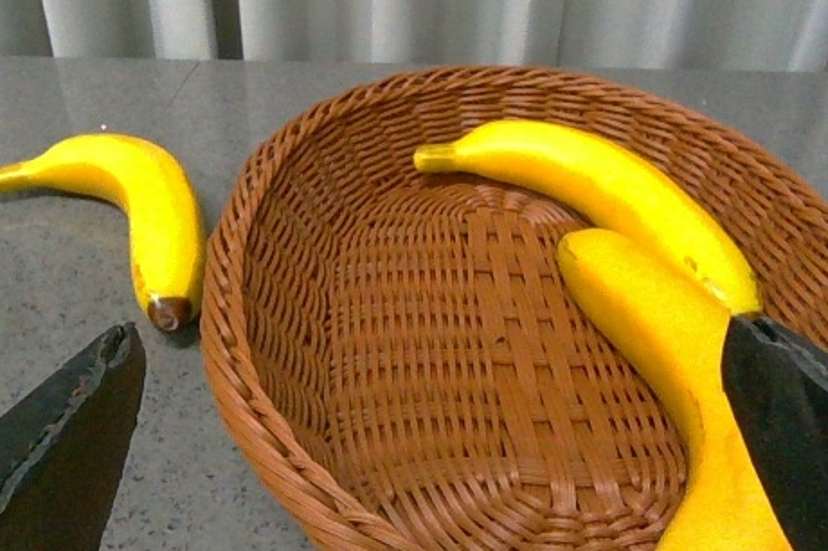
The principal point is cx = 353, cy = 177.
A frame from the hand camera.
xyz of the yellow banana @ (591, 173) relative to the camera, in cm, axes x right, y up, z backward.
Answer:
(12.3, 0.2, -37.3)
